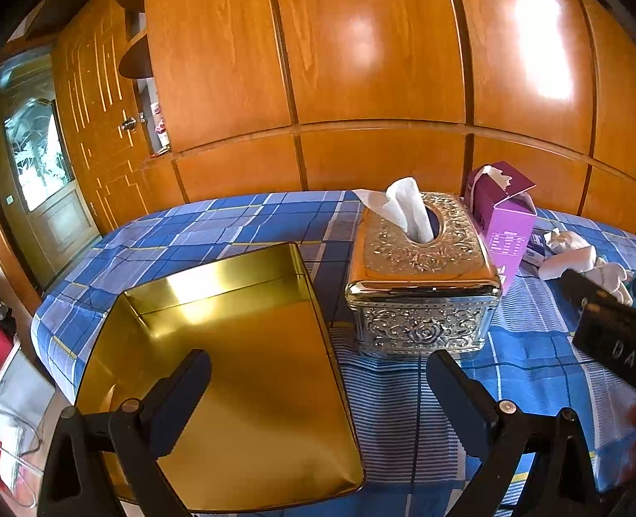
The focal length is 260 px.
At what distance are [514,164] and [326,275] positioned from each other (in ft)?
1.700

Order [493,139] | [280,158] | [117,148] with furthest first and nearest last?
[117,148], [280,158], [493,139]

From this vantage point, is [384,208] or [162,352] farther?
[162,352]

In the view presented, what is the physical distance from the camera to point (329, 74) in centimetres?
44.0

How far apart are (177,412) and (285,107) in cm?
58.5

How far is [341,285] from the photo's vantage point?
316mm

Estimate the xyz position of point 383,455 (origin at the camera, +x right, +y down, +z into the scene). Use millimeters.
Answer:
(50, 148, 148)

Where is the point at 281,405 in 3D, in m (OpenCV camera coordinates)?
(-0.033, 0.130, 0.202)

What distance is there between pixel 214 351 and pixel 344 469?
0.187 metres

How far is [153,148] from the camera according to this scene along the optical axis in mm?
1080

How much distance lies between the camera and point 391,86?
42.7 centimetres

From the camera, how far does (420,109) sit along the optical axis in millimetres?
441

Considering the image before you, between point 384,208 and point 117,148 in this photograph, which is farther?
point 117,148

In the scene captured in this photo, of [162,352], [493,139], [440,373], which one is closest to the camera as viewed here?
[440,373]

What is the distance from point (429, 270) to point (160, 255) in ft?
1.670

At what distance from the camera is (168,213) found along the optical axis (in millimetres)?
679

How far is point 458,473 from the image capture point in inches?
4.65

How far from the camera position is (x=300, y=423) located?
185 mm

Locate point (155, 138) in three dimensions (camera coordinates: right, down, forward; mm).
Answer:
(-863, -655, 1066)

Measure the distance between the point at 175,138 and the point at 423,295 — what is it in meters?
0.741

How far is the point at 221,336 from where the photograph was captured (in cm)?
27.8

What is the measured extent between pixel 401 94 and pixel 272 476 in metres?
0.619

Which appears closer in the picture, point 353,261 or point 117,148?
point 353,261
